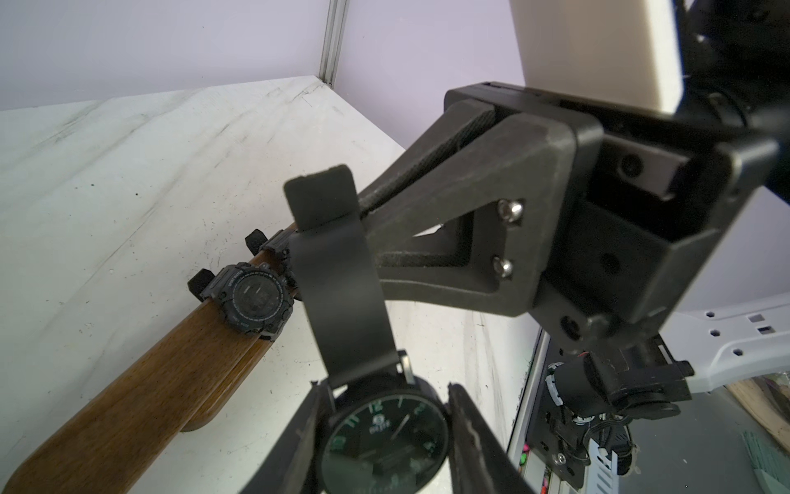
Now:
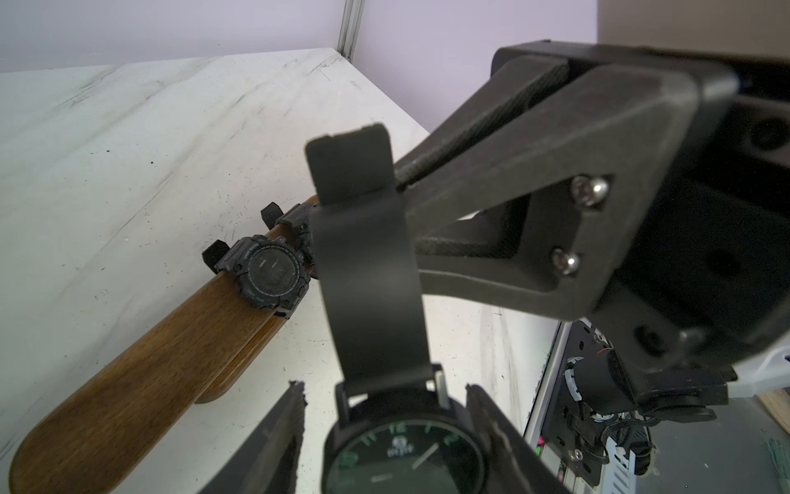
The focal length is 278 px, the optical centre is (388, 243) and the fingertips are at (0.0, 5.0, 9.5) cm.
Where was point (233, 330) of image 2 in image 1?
[219, 356]
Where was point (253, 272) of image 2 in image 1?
[238, 298]
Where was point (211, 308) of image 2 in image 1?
[197, 336]
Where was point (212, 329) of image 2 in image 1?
[198, 357]
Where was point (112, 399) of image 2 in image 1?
[99, 431]
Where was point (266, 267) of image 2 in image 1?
[250, 293]
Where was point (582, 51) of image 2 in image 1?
[507, 97]
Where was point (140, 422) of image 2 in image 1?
[127, 452]
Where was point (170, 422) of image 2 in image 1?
[157, 451]
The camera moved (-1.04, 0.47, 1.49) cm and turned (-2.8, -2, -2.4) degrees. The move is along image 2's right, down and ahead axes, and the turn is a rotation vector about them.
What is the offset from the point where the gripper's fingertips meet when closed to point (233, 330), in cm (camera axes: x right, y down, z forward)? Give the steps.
Match in image 1: (219, 356)
Lens distortion: small
With the camera's turn undone = (219, 356) rotated by (2.8, 2, 2.4) degrees = (231, 332)
Parallax in x = 231 − 233 = -2 px, too small to triangulate
Depth by eye ≈ 19.5 cm
Right of the camera ≈ -10.8 cm
Down from the camera ≈ 5.7 cm
Offset = (right, down, depth) − fingertips = (-10.8, 5.7, 19.5) − (0.0, 5.0, 9.5) = (-10.8, 0.7, 10.0) cm
Between the fingers? no
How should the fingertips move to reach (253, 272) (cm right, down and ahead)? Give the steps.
Match in image 1: (238, 298)
Lens distortion: small
With the camera's turn undone = (238, 298) rotated by (2.8, 2, 2.4) degrees = (250, 277)
Parallax in y = 277 − 272 = 5 px, too small to triangulate
Depth by eye ≈ 20.4 cm
Right of the camera = (x − centre x) × depth / focal length = (253 − 388) × 20.4 / 278 = -9.9 cm
Down from the camera = (y − centre y) × depth / focal length = (272 − 243) × 20.4 / 278 = 2.1 cm
Offset = (right, down, depth) − fingertips = (-9.9, 2.1, 20.4) − (0.0, 5.0, 9.5) = (-9.9, -2.9, 10.9) cm
Between the fingers? no
